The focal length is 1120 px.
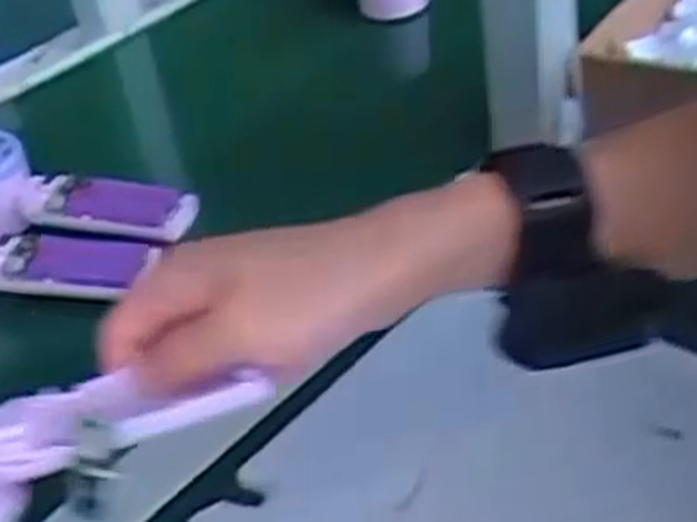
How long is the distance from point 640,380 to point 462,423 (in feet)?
0.280

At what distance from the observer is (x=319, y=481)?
0.499 meters

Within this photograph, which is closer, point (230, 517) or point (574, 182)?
point (574, 182)

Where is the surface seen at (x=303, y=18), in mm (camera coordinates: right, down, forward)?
(-38, -209, 962)

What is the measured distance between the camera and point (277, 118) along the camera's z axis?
38.65 inches

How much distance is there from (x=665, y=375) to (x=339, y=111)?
1.719 feet

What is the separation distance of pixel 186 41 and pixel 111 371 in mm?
649

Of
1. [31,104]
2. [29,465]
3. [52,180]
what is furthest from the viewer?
[31,104]

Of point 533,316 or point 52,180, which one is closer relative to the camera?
point 533,316

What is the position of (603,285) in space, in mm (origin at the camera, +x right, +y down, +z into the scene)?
(100, 10, 437)

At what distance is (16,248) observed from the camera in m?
0.654

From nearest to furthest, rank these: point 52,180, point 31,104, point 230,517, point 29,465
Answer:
point 29,465
point 230,517
point 52,180
point 31,104

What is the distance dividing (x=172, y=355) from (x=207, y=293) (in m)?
0.032

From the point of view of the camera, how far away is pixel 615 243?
44.5 cm

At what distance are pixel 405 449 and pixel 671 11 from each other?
1.417 feet

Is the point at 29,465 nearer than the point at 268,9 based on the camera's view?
Yes

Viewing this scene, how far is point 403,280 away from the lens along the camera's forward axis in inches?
16.49

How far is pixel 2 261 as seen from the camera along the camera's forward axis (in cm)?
65.2

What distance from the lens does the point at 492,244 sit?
42.4cm

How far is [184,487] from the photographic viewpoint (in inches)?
20.36

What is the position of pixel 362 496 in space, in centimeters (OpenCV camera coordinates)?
(0.6, 10.4, 49.2)

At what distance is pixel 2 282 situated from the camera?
64.8cm
